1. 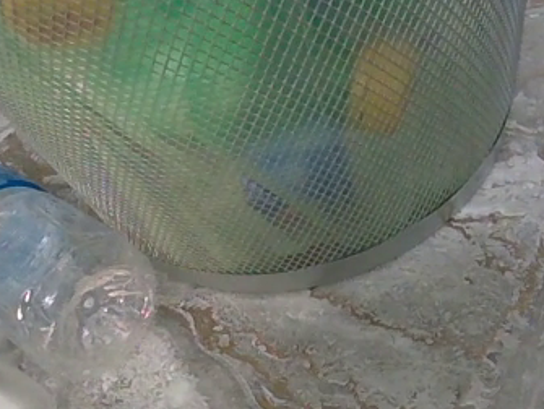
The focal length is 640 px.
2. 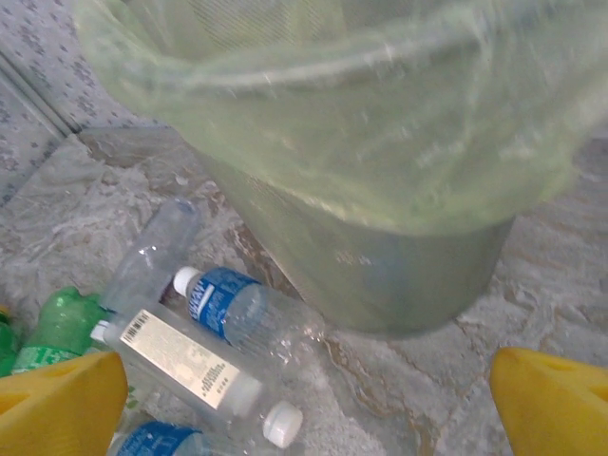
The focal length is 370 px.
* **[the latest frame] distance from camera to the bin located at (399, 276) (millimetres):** 226
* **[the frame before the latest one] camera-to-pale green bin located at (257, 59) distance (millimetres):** 169
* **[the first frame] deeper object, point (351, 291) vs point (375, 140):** point (351, 291)
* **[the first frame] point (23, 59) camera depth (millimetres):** 174
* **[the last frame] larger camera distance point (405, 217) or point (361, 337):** point (361, 337)
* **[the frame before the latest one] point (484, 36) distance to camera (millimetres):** 212
